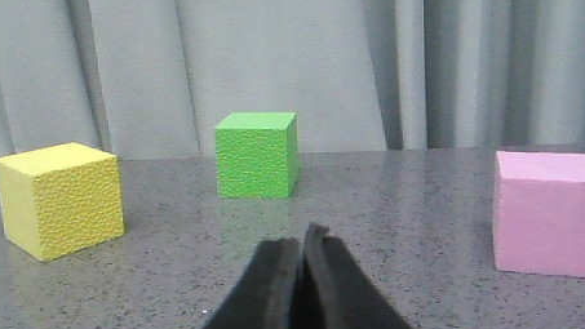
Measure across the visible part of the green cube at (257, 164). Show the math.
Actual span ≈ 7.3 cm
Edge pixels: (257, 112), (257, 196)
Span in the image = 196 - 112 = 84 px
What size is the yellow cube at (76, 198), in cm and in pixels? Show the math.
Actual span ≈ 8.4 cm
Edge pixels: (2, 213), (121, 189)
Span in the image = √((121 - 2)² + (213 - 189)²) = 121 px
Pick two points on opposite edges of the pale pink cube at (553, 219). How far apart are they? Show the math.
Actual span ≈ 7.8 cm
Edge pixels: (549, 274), (558, 153)
Span in the image = √((558 - 549)² + (274 - 153)²) = 121 px
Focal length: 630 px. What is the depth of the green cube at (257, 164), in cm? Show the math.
Distance from the camera = focal length × actual span / span in the image = 630 × 7.3 / 84 = 54.8 cm
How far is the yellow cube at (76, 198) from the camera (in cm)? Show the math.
Distance from the camera = focal length × actual span / span in the image = 630 × 8.4 / 121 = 43.7 cm
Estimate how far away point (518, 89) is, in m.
0.69
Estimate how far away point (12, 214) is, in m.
0.44
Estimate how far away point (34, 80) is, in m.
0.63
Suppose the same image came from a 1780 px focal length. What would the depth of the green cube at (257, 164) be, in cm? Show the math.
Distance from the camera = focal length × actual span / span in the image = 1780 × 7.3 / 84 = 154.7 cm
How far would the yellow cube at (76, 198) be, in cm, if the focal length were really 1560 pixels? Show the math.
Distance from the camera = focal length × actual span / span in the image = 1560 × 8.4 / 121 = 108.3 cm
